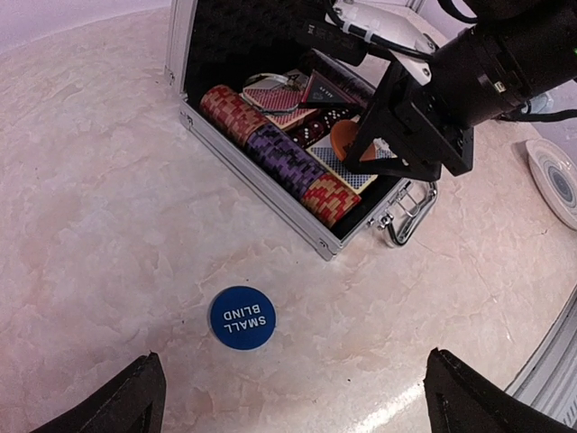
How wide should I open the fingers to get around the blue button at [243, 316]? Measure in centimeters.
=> 4.9 centimeters.
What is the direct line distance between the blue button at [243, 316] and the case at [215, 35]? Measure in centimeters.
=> 23.6 centimeters.
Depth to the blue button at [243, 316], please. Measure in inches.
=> 8.9 inches.
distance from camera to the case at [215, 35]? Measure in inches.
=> 9.6 inches.
